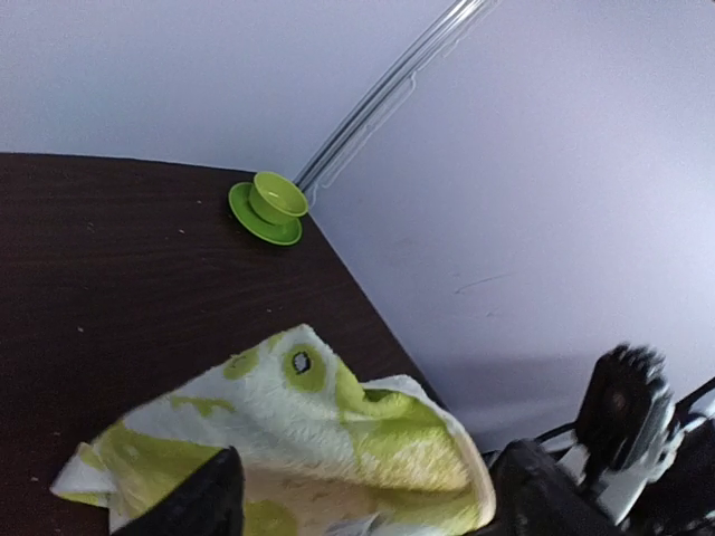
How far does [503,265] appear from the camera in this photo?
0.65 meters

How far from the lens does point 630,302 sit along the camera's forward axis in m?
0.53

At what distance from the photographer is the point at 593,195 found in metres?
0.55

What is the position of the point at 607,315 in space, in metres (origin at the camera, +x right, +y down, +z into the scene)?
(0.411, 0.063, 0.554)

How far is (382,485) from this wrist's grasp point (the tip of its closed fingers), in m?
0.06

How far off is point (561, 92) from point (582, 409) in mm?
613

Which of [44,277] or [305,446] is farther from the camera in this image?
[44,277]

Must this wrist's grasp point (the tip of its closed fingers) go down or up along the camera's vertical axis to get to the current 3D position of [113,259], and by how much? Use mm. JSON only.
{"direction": "up", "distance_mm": 76}

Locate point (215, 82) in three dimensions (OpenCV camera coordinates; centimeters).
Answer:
(-23.4, -30.2, 49.2)

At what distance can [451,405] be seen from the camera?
2.390ft

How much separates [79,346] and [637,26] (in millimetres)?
940

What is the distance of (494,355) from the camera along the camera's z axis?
673 millimetres

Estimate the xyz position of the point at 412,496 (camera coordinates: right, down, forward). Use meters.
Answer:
(0.019, 0.091, 0.139)

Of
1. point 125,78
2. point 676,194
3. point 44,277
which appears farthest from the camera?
point 676,194

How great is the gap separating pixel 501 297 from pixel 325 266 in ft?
1.08

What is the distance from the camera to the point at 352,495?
0.14 metres

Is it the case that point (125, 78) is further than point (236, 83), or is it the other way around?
point (236, 83)

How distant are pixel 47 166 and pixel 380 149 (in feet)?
2.02

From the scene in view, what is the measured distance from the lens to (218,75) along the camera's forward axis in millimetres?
485

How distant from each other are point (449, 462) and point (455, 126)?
25.64 inches

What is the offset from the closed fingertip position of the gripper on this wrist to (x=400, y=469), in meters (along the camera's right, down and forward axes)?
(0.013, 0.027, 0.051)

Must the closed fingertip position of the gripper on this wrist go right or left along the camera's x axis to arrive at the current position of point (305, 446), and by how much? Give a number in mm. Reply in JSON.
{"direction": "left", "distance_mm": 27}

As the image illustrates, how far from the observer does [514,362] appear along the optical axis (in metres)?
0.65

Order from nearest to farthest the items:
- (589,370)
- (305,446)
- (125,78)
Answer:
(305,446) → (125,78) → (589,370)

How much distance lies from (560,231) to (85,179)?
0.75 metres

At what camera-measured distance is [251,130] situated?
0.63 m
